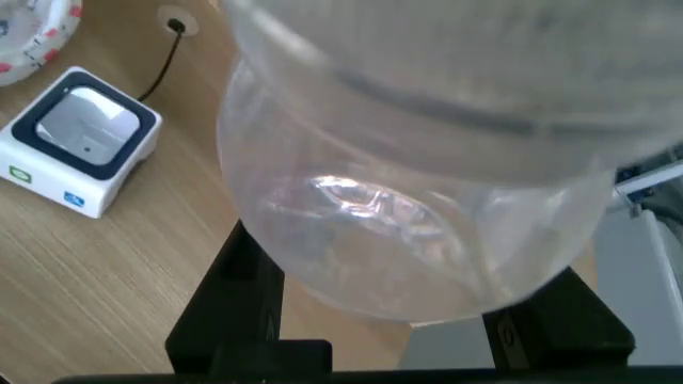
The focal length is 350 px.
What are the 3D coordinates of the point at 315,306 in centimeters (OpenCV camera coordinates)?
(-3.2, 15.3, 45.6)

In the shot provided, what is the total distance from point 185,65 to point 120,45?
8.0cm

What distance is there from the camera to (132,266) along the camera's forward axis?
35.0 cm

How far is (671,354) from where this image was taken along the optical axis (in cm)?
151.0

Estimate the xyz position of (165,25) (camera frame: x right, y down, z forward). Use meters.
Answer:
(-0.254, -0.242, 0.506)

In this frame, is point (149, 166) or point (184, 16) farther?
point (184, 16)

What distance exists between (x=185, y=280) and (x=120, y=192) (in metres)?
0.118

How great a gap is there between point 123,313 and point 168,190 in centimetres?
14.0

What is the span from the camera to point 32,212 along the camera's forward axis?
32.0 centimetres

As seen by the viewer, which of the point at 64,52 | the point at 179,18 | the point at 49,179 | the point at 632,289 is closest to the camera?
the point at 49,179

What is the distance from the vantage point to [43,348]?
0.940 ft

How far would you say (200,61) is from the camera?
0.516m

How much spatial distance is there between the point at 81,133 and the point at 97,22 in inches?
8.48

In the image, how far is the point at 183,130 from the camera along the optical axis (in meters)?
0.450

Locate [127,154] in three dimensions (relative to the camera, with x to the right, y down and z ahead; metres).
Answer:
(-0.205, -0.035, 0.335)

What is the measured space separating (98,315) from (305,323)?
0.730 feet

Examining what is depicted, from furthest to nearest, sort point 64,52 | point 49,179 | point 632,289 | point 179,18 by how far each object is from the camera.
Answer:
point 632,289 > point 179,18 > point 64,52 > point 49,179

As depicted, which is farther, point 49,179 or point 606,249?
point 606,249

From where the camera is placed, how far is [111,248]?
34.6cm

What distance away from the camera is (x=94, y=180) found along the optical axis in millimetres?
311

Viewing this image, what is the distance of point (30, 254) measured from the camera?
1.005 feet

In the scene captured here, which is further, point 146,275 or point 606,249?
point 606,249

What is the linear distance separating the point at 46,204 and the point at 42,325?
4.41 inches
